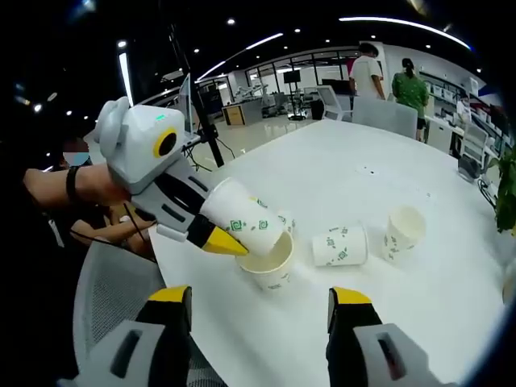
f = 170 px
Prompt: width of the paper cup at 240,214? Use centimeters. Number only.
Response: 4.7

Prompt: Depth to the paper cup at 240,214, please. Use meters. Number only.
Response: 0.169

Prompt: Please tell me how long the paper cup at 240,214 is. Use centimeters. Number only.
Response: 8.3

